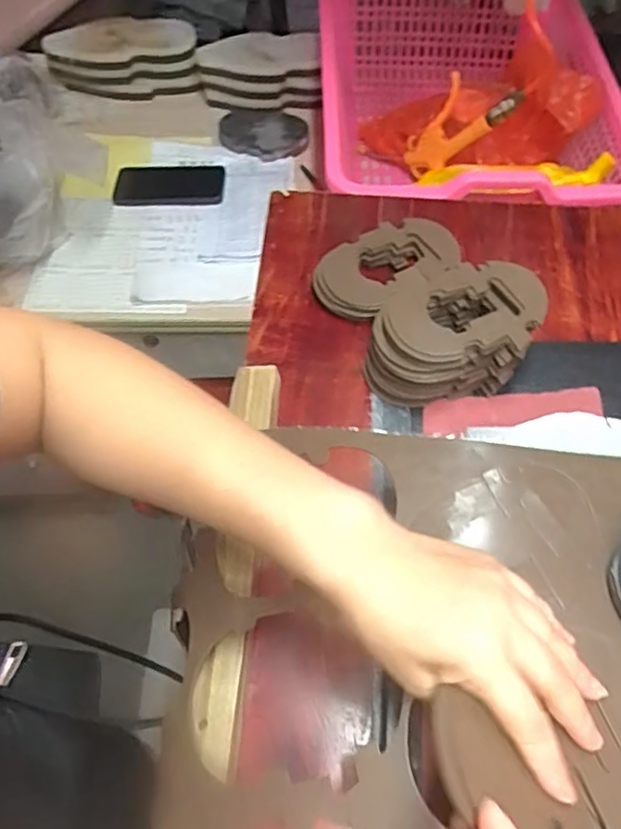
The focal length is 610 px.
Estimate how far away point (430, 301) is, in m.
0.472
